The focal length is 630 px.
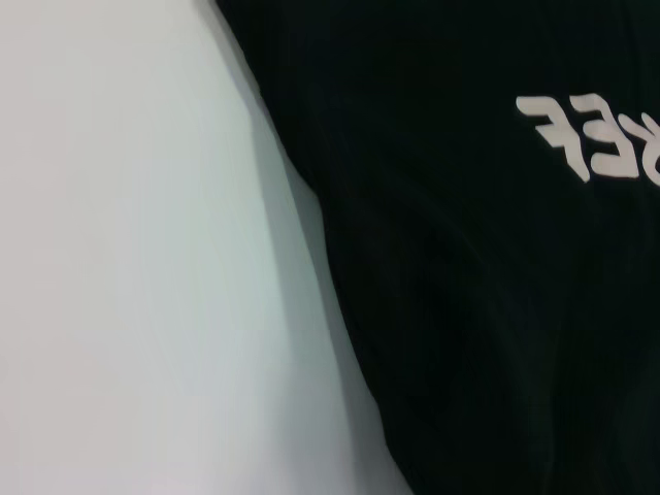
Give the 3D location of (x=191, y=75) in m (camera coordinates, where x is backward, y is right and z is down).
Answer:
(-0.259, -0.054, -0.072)

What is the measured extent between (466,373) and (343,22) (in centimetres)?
17.5

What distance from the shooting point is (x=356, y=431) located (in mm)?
227

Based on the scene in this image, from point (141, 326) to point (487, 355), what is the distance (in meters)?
0.12

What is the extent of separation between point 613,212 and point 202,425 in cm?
23.9

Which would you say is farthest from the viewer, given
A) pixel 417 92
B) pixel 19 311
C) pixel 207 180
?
pixel 417 92

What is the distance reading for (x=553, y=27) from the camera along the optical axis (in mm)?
381

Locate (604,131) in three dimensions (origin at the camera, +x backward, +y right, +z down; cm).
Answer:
(-35.8, 15.9, -6.8)

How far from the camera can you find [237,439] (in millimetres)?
209

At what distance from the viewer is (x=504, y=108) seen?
1.082 feet

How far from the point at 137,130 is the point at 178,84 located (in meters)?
0.03

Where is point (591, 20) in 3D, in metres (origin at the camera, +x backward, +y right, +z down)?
(-0.402, 0.170, -0.147)

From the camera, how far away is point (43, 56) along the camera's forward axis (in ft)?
0.77

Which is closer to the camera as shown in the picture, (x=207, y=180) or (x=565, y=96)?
(x=207, y=180)

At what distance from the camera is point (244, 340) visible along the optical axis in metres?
0.22

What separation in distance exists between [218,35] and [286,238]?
9.8cm

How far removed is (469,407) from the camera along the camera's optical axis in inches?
8.74

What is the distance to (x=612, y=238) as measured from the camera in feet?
1.05

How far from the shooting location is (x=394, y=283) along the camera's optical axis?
0.799 feet

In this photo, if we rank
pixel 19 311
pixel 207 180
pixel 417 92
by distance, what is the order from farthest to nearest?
1. pixel 417 92
2. pixel 207 180
3. pixel 19 311

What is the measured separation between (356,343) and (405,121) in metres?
0.11

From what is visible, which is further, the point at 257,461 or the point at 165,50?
the point at 165,50
